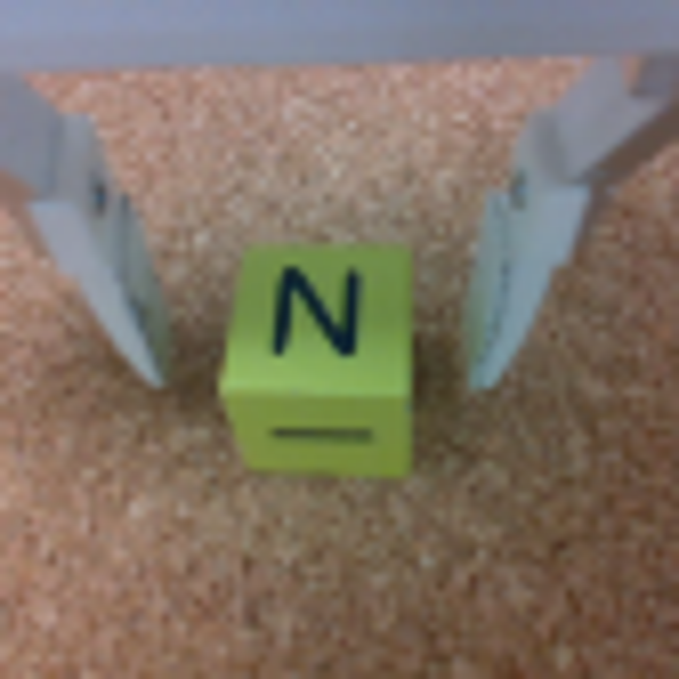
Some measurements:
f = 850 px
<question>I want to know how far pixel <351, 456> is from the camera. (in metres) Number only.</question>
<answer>0.180</answer>
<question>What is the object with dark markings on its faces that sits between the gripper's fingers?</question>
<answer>A yellow-green letter block</answer>
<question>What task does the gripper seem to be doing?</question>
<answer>Picking up or placing a block</answer>
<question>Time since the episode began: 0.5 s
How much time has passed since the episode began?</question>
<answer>It has been 0.5 s since the episode began.</answer>
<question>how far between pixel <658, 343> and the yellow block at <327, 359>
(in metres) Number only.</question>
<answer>0.077</answer>
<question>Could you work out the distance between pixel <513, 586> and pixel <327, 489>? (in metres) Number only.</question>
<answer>0.042</answer>
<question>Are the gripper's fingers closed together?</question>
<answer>No, the two fingers are spread apart.</answer>
